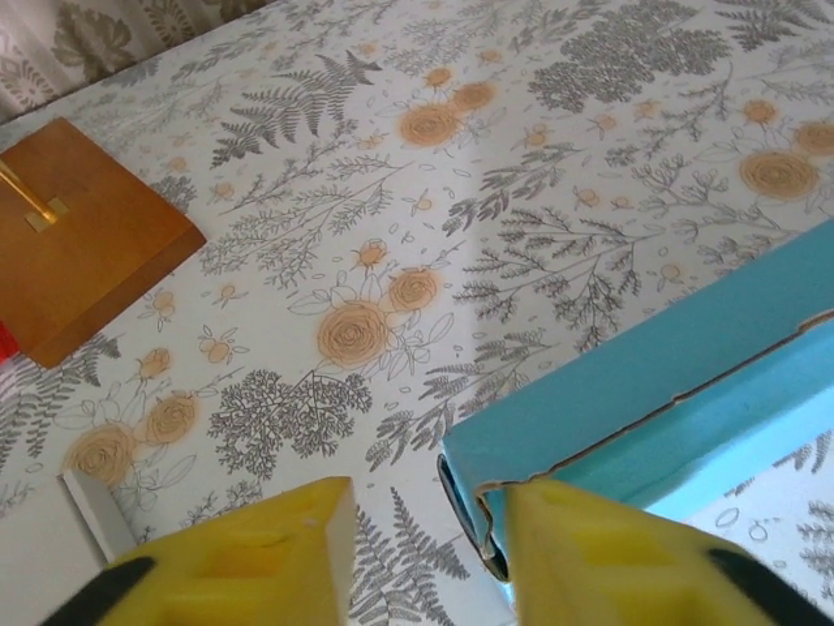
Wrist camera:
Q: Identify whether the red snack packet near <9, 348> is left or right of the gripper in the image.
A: Left.
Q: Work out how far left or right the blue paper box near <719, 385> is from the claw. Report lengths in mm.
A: 56mm to the right.
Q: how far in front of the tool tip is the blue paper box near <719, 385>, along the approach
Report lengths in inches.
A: 0.5in.
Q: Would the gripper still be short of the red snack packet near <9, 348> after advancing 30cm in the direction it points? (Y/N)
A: N.
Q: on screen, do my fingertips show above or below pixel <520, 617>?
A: Above.
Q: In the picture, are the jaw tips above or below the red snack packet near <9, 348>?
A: Below.
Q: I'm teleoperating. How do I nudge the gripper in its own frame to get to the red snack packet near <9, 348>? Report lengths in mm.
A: 247mm to the left, 77mm down, 189mm forward.
